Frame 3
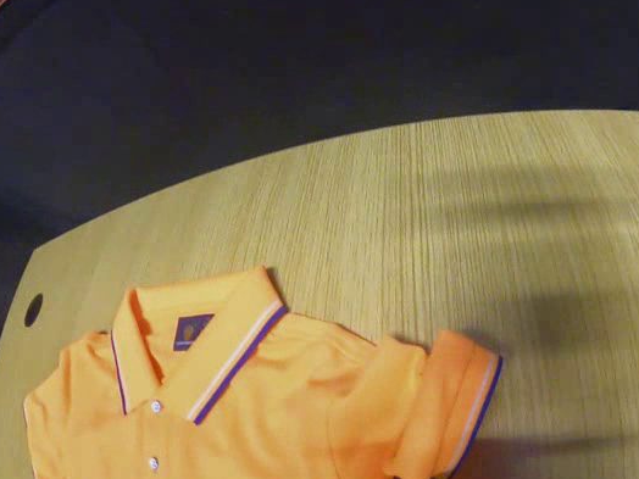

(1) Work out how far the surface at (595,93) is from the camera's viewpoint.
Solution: about 23.7 cm
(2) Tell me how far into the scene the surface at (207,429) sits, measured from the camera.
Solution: about 21.1 cm
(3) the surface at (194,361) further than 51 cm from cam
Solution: no
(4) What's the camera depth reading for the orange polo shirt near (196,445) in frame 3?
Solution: about 20.7 cm
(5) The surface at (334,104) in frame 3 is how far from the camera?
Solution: about 30.8 cm
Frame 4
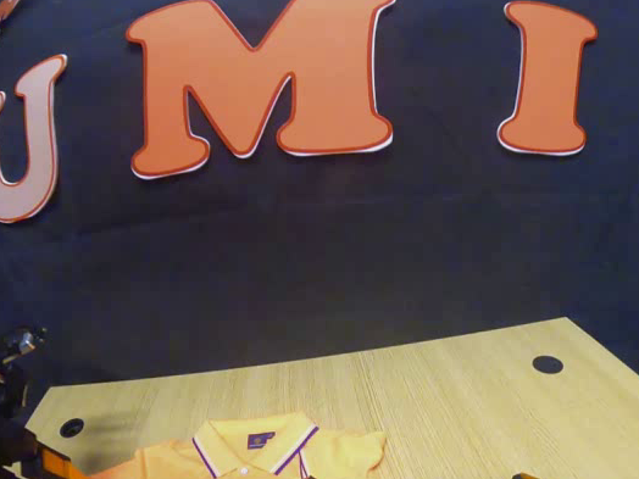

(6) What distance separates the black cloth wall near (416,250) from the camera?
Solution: about 56.5 cm
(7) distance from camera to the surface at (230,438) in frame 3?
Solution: about 20.1 cm
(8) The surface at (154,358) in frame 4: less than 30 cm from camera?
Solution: no
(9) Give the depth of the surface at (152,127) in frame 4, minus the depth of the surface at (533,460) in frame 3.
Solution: 35.3 cm
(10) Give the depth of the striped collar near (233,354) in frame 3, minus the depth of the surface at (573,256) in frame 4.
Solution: -33.8 cm
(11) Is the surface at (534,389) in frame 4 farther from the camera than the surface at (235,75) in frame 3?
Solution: yes
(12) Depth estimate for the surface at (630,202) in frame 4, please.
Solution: about 52.2 cm
